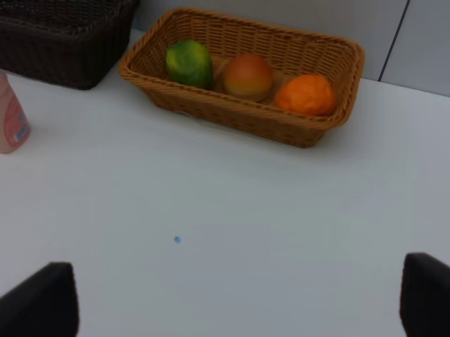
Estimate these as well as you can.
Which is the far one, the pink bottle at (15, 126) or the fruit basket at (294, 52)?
Probably the fruit basket.

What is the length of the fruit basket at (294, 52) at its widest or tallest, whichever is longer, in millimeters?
280 millimeters or so.

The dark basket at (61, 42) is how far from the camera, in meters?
The depth is 0.507 meters.

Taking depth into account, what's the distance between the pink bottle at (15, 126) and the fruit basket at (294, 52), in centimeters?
Somewhere around 36.5 centimeters.

